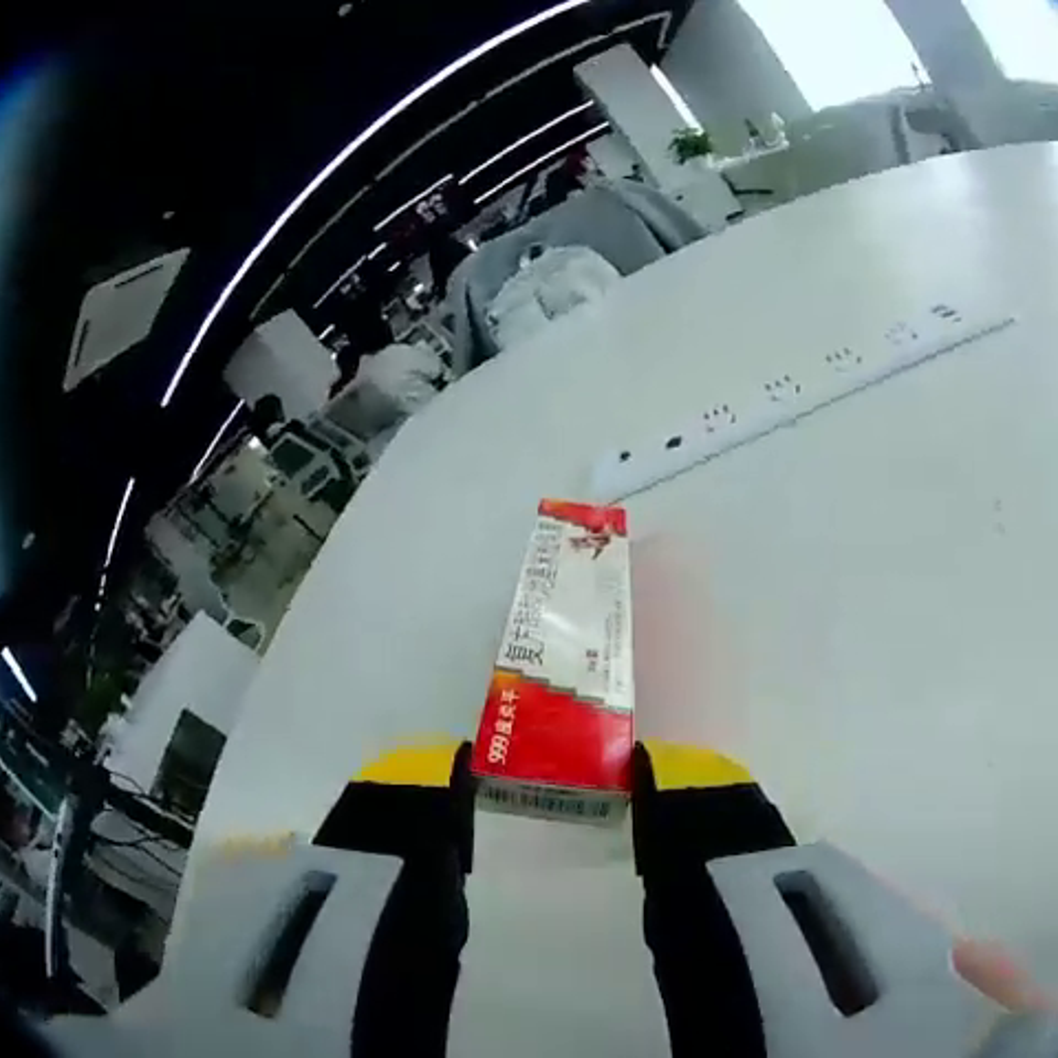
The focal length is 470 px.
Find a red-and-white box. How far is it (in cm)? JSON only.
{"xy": [554, 748], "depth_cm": 10.8}
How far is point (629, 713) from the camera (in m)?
0.118
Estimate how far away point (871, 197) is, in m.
0.386
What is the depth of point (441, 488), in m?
0.454
